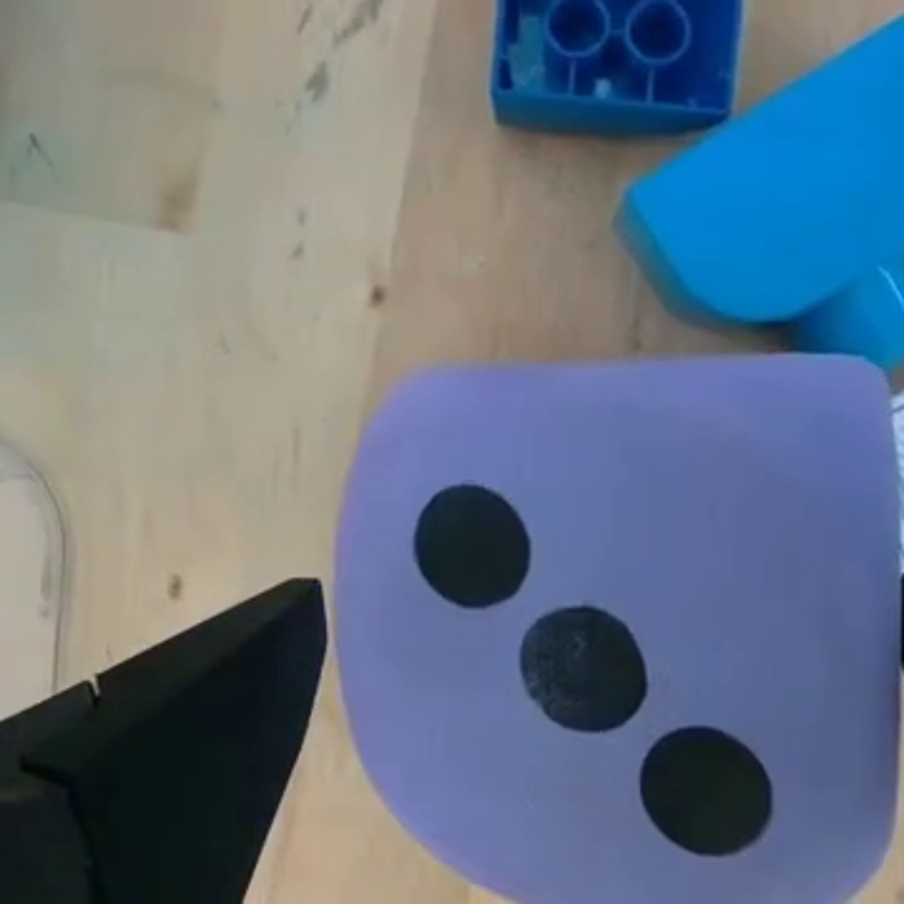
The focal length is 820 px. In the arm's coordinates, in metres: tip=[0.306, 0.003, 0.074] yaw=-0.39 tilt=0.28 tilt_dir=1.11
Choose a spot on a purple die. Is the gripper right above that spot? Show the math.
Purple die: pixel (624, 616)
Spot straight below the gripper: (603, 602)
Gap right in the image ≈ 0.002 m
Gap up in the image ≈ 0.000 m
Image right, in the arm's axes = (cos(yaw), sin(yaw)) = (cos(-0.39), sin(-0.39)) = (0.925, -0.380)
Image up, in the arm's axes = (-sin(yaw), cos(yaw)) = (0.380, 0.925)
Move = gap right * image right + gap up * image up = 0.002 * (0.925, -0.380) + 0.000 * (0.380, 0.925) = (0.002, -0.001) m
Goal = tip + move = (0.306, 0.003) + (0.002, -0.001) = (0.308, 0.002) m
Distance to move = sqrt(0.002^2 + (-0.001)^2) = 0.002 m
Lined up (within 0.02 m)? 0.002 < 0.02, so yes
